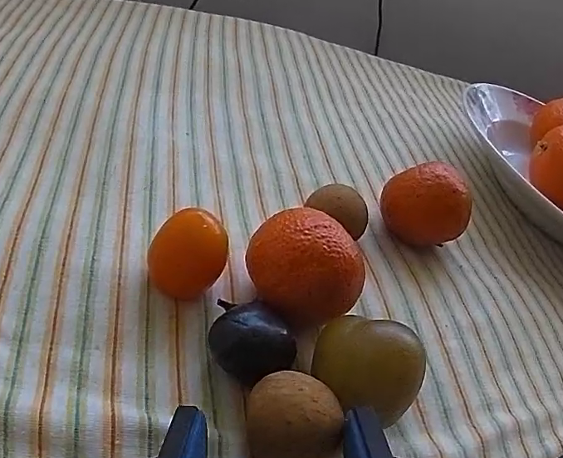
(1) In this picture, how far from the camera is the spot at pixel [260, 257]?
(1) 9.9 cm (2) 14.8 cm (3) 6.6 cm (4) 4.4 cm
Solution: 2
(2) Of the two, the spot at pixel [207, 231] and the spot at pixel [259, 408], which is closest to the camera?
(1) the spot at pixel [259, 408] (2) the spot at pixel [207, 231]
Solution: 1
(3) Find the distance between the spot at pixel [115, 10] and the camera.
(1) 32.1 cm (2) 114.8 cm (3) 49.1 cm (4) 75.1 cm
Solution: 1
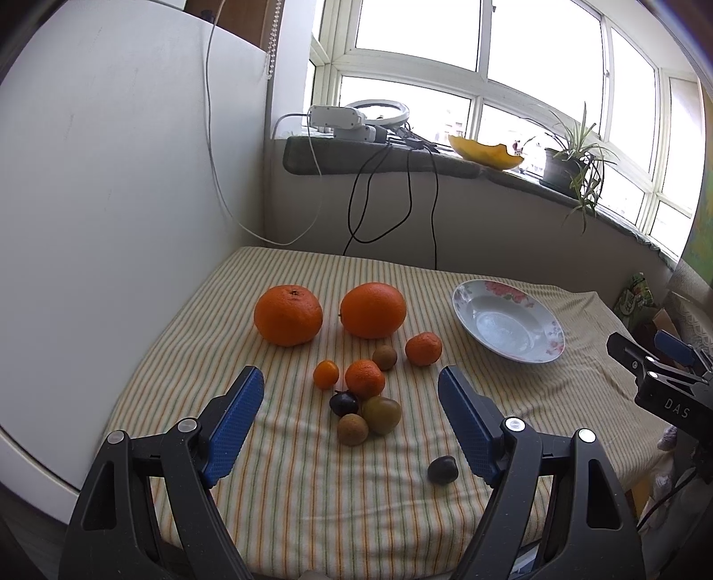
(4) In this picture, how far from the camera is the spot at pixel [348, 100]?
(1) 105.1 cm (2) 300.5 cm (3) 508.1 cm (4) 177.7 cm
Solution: 1
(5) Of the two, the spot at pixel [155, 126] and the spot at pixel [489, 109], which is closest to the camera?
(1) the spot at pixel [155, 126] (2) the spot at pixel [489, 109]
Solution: 1
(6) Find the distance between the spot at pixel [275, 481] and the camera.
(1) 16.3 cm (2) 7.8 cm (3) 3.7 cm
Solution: 1
